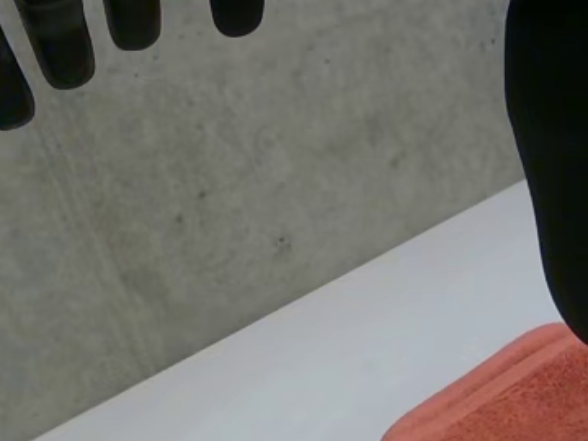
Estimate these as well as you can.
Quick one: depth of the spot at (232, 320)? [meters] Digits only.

0.769

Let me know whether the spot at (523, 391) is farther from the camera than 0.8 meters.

no

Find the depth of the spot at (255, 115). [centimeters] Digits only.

78.4

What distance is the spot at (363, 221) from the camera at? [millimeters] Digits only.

862

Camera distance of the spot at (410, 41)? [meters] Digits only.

0.897

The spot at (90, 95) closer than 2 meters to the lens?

yes

